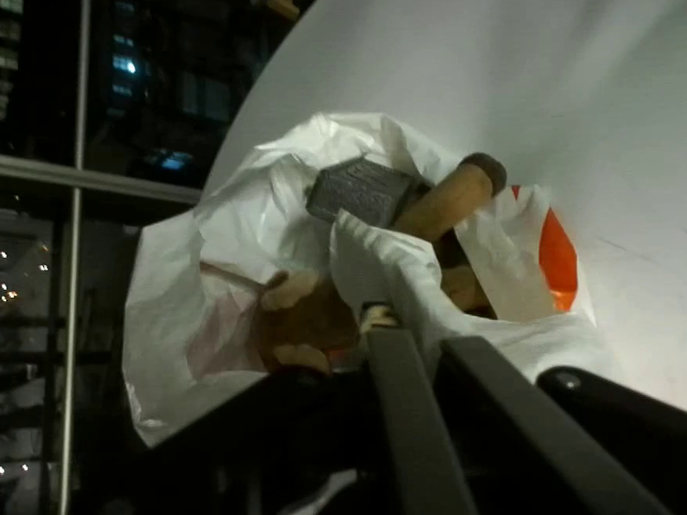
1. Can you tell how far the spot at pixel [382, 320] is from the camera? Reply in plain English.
The spot at pixel [382, 320] sits about 15.6 centimeters away.
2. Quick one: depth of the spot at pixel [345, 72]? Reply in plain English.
Maybe 54.4 centimeters.
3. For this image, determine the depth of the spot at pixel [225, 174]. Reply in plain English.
The camera is 71.7 centimeters from the spot at pixel [225, 174].
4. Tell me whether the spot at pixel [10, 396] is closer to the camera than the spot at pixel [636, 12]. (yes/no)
no
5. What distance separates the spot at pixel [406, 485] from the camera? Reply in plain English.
It's roughly 8.0 centimeters from the lens.
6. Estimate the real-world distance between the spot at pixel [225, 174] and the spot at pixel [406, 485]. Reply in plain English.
67.0 centimeters
